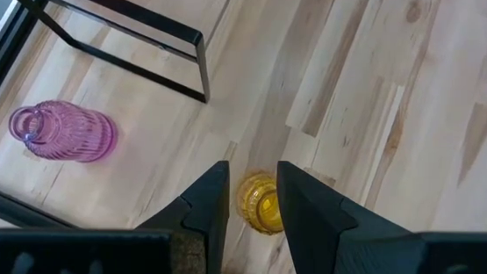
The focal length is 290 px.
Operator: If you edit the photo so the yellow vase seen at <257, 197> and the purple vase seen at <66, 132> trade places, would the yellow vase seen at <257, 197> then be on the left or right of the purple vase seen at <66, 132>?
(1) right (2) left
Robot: 2
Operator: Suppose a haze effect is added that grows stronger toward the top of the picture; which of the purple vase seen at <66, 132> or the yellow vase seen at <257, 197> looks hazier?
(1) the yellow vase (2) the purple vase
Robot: 2
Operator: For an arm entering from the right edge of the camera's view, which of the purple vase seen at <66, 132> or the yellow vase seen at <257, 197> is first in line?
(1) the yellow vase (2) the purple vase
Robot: 1
